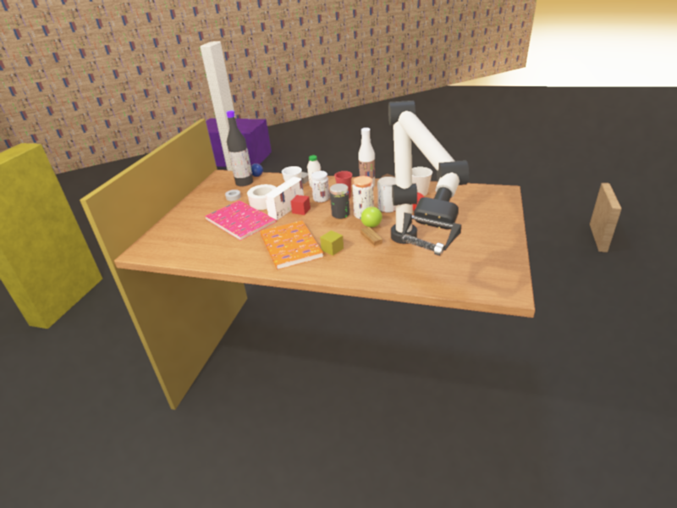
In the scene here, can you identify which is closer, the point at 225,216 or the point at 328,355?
the point at 225,216

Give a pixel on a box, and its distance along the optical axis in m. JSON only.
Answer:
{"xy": [283, 197], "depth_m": 1.647}

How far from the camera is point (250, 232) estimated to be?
157.7 cm

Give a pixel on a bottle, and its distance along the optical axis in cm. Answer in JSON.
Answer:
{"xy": [238, 153], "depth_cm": 182.5}

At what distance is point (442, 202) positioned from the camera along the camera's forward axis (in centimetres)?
114.5

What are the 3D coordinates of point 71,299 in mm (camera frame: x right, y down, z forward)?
(-1489, 253, 2545)

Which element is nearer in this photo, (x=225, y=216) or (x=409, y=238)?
(x=409, y=238)

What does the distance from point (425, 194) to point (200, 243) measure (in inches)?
33.15

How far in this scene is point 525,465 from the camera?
1.636m

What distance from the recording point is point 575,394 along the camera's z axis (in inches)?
73.52

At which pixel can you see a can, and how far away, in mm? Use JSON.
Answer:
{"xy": [386, 194], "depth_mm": 1601}

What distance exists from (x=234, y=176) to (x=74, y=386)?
1.221m

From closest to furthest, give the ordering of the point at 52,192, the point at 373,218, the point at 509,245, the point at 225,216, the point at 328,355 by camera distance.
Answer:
the point at 509,245 → the point at 373,218 → the point at 225,216 → the point at 328,355 → the point at 52,192

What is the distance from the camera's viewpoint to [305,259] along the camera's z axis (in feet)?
4.679

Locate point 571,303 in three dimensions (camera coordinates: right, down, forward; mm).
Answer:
(1180, 251, 2310)

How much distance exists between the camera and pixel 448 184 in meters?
1.183

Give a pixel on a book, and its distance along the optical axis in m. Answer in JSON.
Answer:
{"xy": [240, 219], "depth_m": 1.650}

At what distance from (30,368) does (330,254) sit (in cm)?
171.8

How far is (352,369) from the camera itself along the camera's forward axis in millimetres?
2052

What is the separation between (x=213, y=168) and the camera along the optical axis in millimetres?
2051

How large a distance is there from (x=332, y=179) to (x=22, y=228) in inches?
61.19
